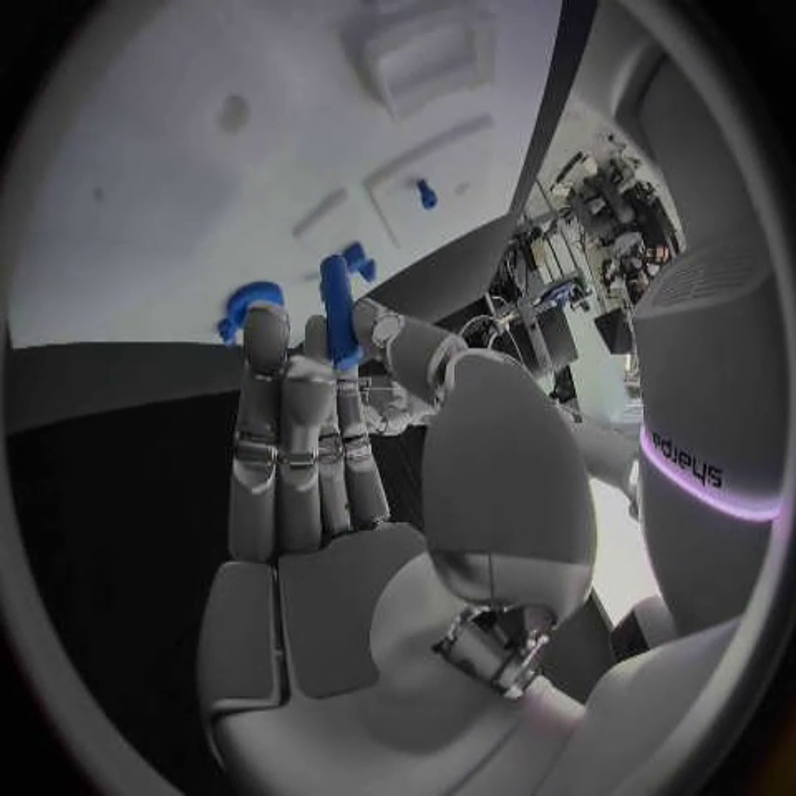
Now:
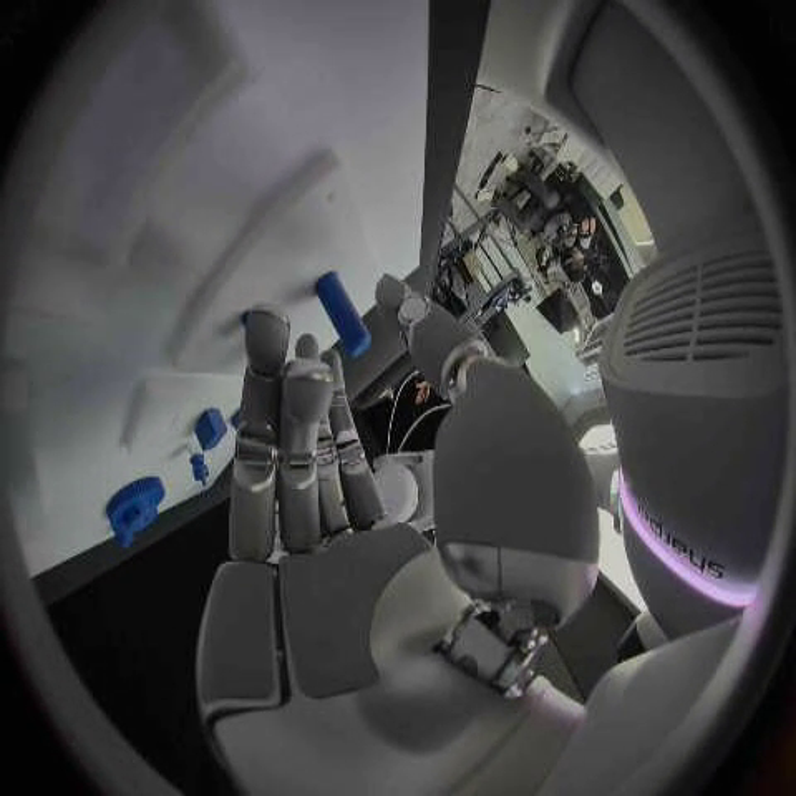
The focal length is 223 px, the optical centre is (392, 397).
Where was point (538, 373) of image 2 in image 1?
[578, 382]
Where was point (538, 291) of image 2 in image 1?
[598, 304]
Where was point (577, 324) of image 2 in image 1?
[630, 349]
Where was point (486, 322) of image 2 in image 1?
[542, 312]
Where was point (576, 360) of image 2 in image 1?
[621, 385]
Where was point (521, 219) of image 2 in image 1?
[593, 225]
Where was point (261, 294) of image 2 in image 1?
[431, 176]
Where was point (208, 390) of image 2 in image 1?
[364, 229]
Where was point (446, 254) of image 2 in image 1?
[516, 234]
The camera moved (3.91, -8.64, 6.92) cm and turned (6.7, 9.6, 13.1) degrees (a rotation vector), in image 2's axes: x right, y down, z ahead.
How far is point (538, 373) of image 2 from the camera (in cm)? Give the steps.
Match in image 1: (578, 382)
Lens distortion: too large to triangulate
Depth by eye ≈ 275.8 cm
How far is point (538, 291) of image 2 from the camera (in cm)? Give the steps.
Match in image 1: (598, 304)
Lens distortion: too large to triangulate
Depth by eye ≈ 255.8 cm
